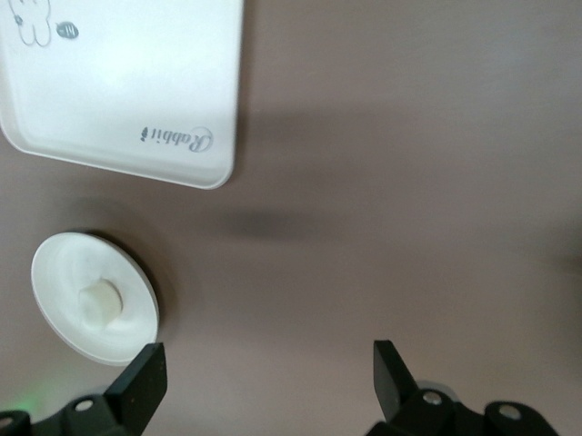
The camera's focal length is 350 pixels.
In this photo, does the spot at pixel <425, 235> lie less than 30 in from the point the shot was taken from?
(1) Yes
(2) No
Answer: (1)
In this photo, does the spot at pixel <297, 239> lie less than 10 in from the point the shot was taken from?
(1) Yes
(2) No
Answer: (2)
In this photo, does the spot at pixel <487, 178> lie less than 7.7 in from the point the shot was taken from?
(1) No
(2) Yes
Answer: (1)
